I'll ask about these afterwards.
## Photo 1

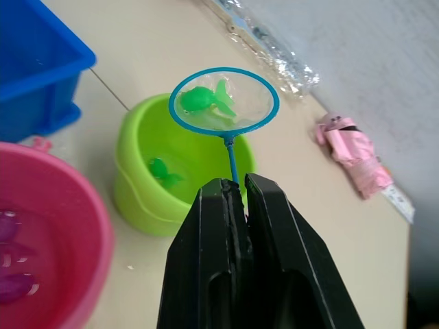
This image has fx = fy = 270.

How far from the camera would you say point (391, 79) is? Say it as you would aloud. fifty-seven centimetres
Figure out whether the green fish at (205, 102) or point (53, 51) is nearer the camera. the green fish at (205, 102)
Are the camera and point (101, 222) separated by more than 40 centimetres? no
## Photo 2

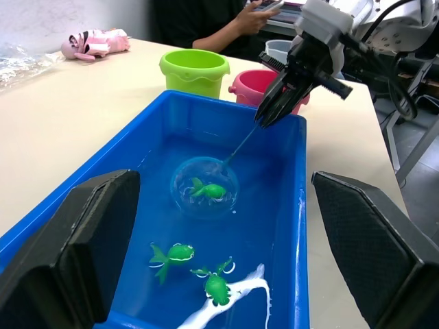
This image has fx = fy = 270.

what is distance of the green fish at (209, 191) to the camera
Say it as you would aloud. twenty-eight centimetres
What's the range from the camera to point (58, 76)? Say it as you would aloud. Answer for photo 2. fifty-six centimetres
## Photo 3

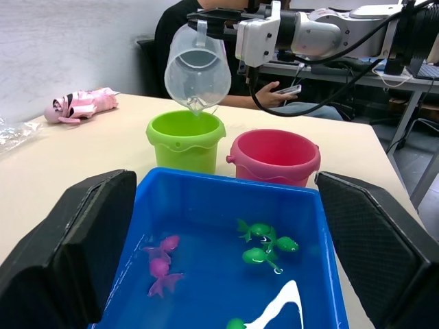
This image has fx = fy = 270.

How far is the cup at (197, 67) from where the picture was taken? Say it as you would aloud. thirty-seven centimetres
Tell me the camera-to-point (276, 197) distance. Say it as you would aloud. twenty-eight centimetres
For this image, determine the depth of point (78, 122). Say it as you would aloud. sixty-two centimetres
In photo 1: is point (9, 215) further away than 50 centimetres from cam no
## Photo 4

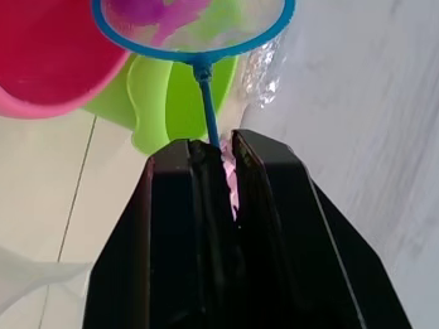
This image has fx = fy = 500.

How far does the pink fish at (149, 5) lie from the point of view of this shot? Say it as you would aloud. eighteen centimetres
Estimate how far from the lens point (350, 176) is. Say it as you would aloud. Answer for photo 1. fifty-two centimetres
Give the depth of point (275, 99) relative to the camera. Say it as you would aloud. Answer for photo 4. sixty-nine centimetres
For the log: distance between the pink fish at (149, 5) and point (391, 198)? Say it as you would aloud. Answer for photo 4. fifty-four centimetres
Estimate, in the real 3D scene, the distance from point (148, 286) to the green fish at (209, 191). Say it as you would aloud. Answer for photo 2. eleven centimetres
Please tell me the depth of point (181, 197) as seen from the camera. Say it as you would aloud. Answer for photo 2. twenty-eight centimetres
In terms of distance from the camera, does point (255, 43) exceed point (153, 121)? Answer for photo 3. no
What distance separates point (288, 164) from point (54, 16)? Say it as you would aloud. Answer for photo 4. sixteen centimetres
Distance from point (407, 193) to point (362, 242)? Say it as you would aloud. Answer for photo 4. sixty-two centimetres
